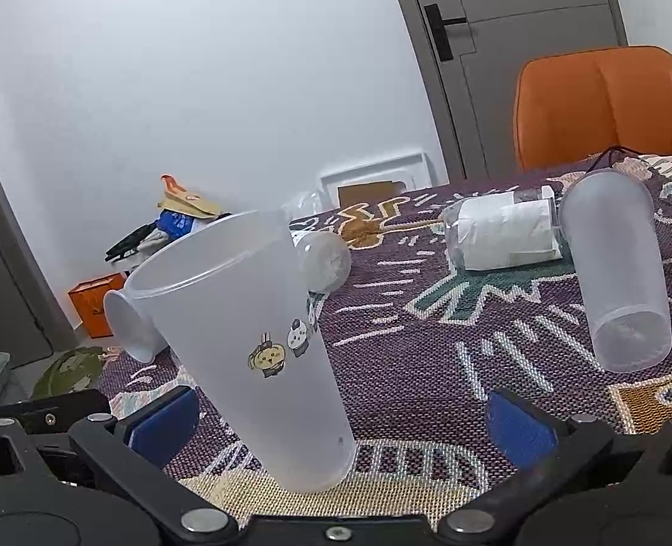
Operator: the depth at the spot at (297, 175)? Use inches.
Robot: 73.9 inches or so.
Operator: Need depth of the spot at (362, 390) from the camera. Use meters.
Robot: Estimated at 0.298 meters.
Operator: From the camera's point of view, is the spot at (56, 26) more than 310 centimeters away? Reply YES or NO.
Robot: NO
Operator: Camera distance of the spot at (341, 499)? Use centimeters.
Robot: The camera is 21.8 centimeters from the spot at (341, 499).
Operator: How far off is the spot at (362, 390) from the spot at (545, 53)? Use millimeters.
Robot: I'd say 1635 millimeters.
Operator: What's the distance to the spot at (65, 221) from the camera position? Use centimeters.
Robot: Roughly 221.5 centimeters from the viewpoint.
